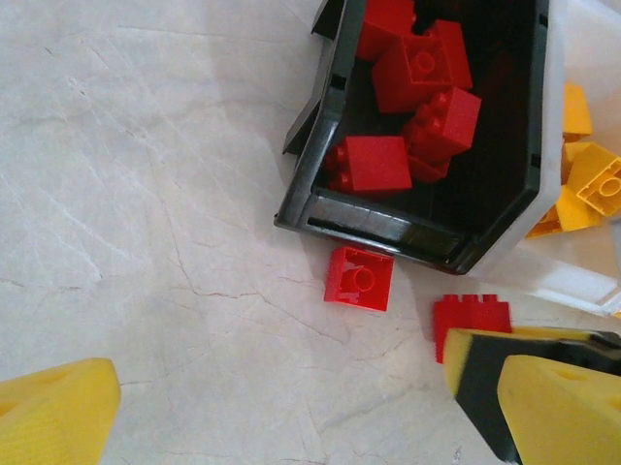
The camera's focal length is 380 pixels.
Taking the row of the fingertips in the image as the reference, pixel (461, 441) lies below it.
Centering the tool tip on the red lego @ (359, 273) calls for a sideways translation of 30 mm to the right.
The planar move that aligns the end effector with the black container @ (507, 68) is 120 mm to the right and 63 mm up.
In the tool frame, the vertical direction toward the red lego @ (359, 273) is down.
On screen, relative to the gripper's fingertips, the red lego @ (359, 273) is higher.
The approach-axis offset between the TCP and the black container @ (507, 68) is 177 mm.
